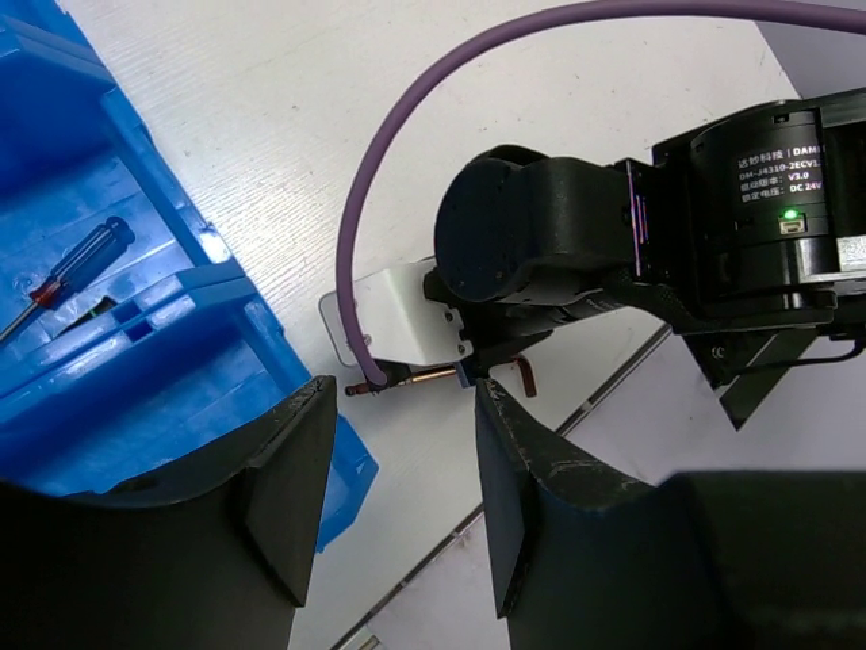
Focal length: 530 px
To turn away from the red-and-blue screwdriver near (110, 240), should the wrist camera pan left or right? right
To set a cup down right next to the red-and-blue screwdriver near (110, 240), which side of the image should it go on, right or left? left
